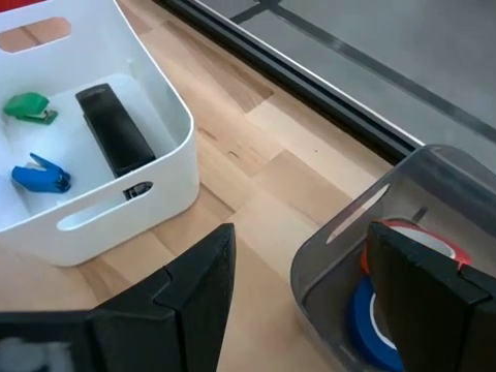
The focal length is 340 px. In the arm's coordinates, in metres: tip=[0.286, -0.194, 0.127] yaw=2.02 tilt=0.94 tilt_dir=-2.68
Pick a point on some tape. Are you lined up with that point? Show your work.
Tape: at (368, 330)
Where the gripper would land, going straight down: (293, 327)
Error right in the picture ≈ 0.044 m
Error up in the picture ≈ -0.006 m
Picture right, in the arm's axes = (cos(yaw), sin(yaw)) = (cos(2.02), sin(2.02)) = (-0.434, 0.901)
Picture up, in the arm's axes = (-sin(yaw), cos(yaw)) = (-0.901, -0.434)
Move = error right × picture right + error up × picture up = 0.044 × (-0.434, 0.901) + (-0.006) × (-0.901, -0.434) = (-0.014, 0.042) m
Target = tip + move = (0.286, -0.194) + (-0.014, 0.042) = (0.272, -0.152) m
Distance to move = √((-0.014)² + 0.042²) = 0.044 m
Lined up (within 0.02 m)? 0.044 ≥ 0.02, so no
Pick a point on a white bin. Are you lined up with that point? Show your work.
White bin: at (56, 225)
Where the gripper would land, going straight down: (293, 327)
Error right in the picture ≈ -0.135 m
Error up in the picture ≈ 0.040 m
Picture right, in the arm's axes = (cos(yaw), sin(yaw)) = (cos(2.02), sin(2.02)) = (-0.434, 0.901)
Picture up, in the arm's axes = (-sin(yaw), cos(yaw)) = (-0.901, -0.434)
Move = error right × picture right + error up × picture up = -0.135 × (-0.434, 0.901) + 0.040 × (-0.901, -0.434) = (0.023, -0.139) m
Target = tip + move = (0.286, -0.194) + (0.023, -0.139) = (0.309, -0.333) m
Distance to move = √(0.023² + (-0.139)²) = 0.141 m
Lined up (within 0.02 m)? 0.141 ≥ 0.02, so no
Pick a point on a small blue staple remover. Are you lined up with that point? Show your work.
Small blue staple remover: at (42, 179)
Where the gripper would land, going straight down: (293, 327)
Error right in the picture ≈ -0.191 m
Error up in the picture ≈ 0.100 m
Picture right, in the arm's axes = (cos(yaw), sin(yaw)) = (cos(2.02), sin(2.02)) = (-0.434, 0.901)
Picture up, in the arm's axes = (-sin(yaw), cos(yaw)) = (-0.901, -0.434)
Move = error right × picture right + error up × picture up = -0.191 × (-0.434, 0.901) + 0.100 × (-0.901, -0.434) = (-0.007, -0.215) m
Target = tip + move = (0.286, -0.194) + (-0.007, -0.215) = (0.279, -0.409) m
Distance to move = √((-0.007)² + (-0.215)²) = 0.215 m
Lined up (within 0.02 m)? 0.215 ≥ 0.02, so no
